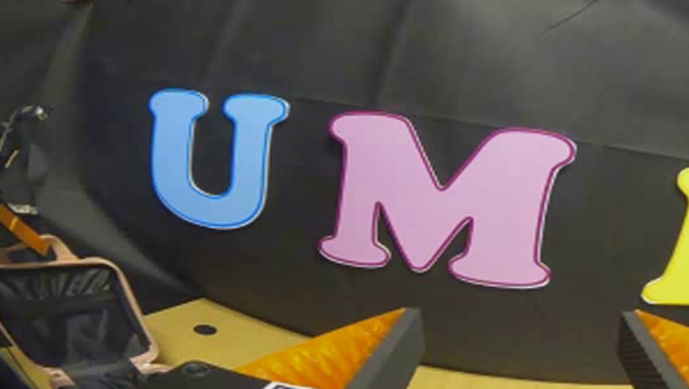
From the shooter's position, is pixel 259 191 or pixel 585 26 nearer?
pixel 585 26

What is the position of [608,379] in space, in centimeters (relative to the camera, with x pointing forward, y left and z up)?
(52.5, -44.1, -41.0)

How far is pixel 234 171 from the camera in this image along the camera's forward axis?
0.737 meters

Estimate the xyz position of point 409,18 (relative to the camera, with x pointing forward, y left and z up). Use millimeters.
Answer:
(571, -80, 319)

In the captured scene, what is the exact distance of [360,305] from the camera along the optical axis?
2.277 ft

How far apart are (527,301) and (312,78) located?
1.832 feet

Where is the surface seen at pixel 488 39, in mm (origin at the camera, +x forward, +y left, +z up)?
(520, -198, 268)

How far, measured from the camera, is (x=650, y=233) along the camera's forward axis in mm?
447

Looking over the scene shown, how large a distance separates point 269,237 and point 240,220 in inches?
2.86

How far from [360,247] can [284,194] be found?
0.181 m

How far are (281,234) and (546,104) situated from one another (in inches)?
20.91

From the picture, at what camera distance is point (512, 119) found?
0.520 meters

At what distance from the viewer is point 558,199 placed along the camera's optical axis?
50.6cm

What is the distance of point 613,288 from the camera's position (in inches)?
19.23

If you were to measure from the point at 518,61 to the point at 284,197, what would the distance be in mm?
477

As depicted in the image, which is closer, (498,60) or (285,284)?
(498,60)

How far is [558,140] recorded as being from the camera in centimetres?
49.1

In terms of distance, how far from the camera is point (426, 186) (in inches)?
23.24

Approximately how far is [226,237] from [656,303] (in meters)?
0.830

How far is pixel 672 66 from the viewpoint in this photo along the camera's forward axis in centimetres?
39.5

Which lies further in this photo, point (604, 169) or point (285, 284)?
point (285, 284)
